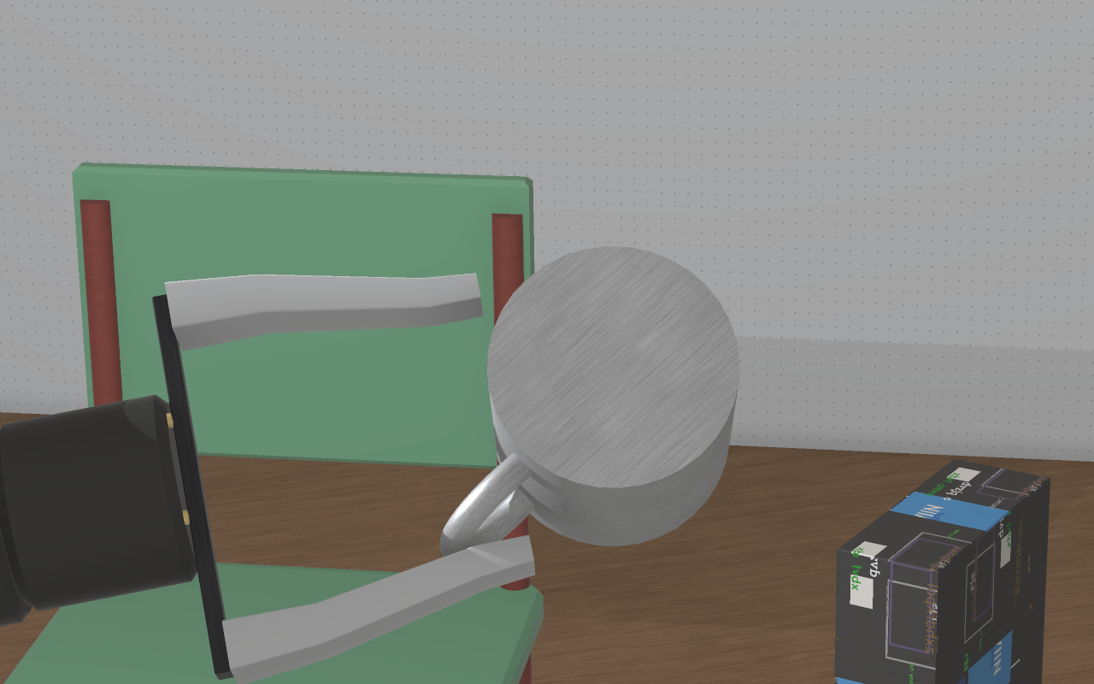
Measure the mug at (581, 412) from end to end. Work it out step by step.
True size ≈ 8.4 cm
Edges: (489, 389), (727, 449)
Apparent size = √((727 − 489)² + (449 − 389)²) = 245 px
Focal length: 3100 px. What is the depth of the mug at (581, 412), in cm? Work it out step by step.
Distance from the camera = focal length × true size ÷ apparent size = 3100 × 8.4 ÷ 245 = 106.3 cm
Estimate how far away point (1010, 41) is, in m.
4.18
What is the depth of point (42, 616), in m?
3.93
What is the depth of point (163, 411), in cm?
103.7
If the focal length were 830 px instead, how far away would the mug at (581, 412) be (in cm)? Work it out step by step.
Distance from the camera = focal length × true size ÷ apparent size = 830 × 8.4 ÷ 245 = 28.5 cm
